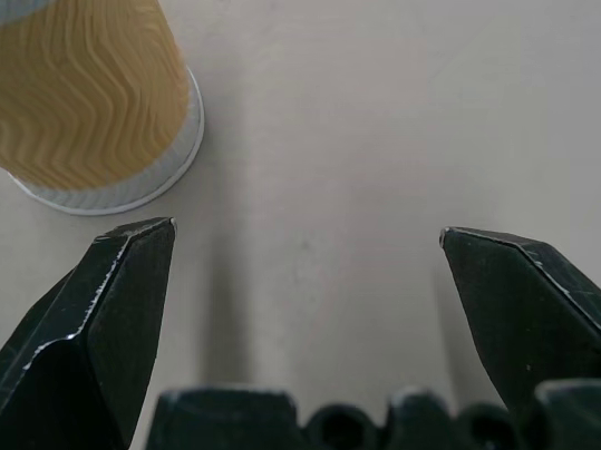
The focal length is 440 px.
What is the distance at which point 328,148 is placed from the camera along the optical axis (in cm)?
15.7

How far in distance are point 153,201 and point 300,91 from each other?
0.07m

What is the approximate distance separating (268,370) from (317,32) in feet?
0.41

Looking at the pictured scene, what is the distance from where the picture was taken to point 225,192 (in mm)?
149

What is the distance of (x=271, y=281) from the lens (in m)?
0.14

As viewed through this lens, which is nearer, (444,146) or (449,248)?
(449,248)

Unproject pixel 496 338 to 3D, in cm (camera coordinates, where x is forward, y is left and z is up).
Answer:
(8.4, -3.6, -2.1)

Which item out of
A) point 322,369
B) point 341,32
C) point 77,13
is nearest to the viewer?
point 77,13

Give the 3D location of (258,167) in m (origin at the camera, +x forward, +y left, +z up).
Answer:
(0.153, 0.015, 0.020)

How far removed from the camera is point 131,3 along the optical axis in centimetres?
9.8

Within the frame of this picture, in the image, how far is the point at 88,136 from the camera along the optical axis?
0.366 ft

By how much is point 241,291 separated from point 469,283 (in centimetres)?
7.1

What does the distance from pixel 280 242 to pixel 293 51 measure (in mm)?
76

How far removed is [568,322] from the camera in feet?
0.22

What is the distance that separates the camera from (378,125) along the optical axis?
161mm

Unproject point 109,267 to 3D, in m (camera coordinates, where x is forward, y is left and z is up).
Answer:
(0.067, 0.030, -0.007)

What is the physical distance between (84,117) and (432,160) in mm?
113

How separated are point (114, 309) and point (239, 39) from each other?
5.23 inches

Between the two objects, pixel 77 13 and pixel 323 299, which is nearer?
pixel 77 13

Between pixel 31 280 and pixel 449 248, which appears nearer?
pixel 449 248

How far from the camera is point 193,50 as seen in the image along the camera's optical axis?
16.4 centimetres

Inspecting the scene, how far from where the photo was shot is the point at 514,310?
0.08 m

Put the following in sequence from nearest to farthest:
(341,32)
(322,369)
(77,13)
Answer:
(77,13) → (322,369) → (341,32)
